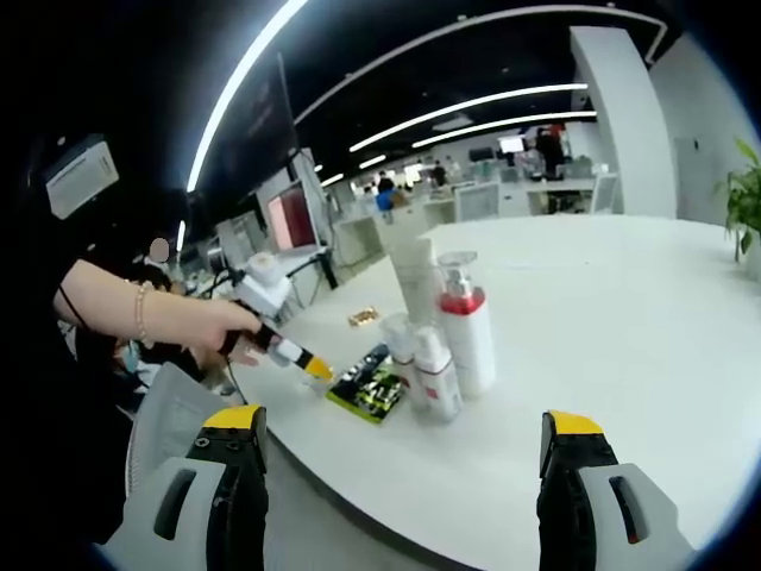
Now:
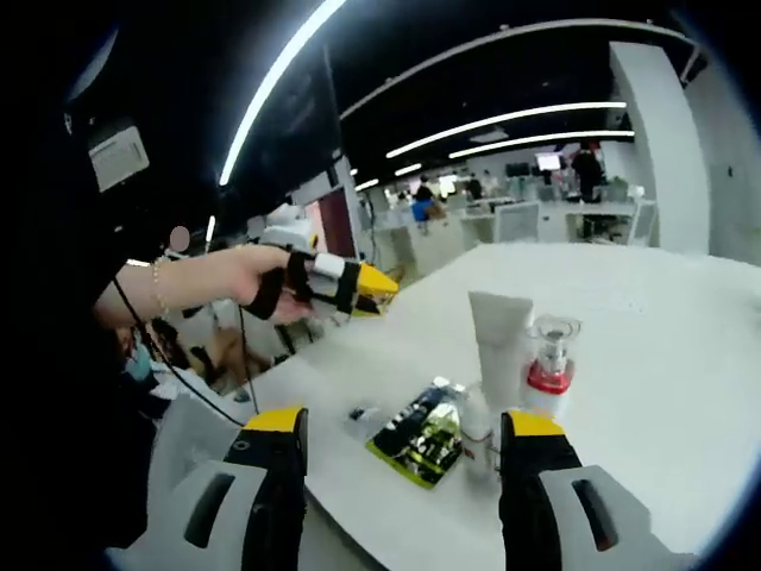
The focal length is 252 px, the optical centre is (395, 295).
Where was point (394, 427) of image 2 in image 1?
[349, 378]
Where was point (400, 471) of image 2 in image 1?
[354, 412]
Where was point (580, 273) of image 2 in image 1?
[531, 240]
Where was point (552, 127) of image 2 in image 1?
[516, 111]
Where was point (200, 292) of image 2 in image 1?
moved
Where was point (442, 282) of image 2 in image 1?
hidden
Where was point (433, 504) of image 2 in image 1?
[385, 438]
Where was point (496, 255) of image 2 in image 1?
[453, 232]
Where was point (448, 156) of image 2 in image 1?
[412, 146]
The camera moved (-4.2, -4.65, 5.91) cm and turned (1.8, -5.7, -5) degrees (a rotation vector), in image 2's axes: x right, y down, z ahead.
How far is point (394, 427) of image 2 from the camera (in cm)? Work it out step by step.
Same point in image 1: (349, 378)
Lens distortion: too large to triangulate
Depth by eye: about 31.1 cm
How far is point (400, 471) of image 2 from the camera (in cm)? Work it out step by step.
Same point in image 1: (354, 412)
Lens distortion: too large to triangulate
Depth by eye: about 24.2 cm
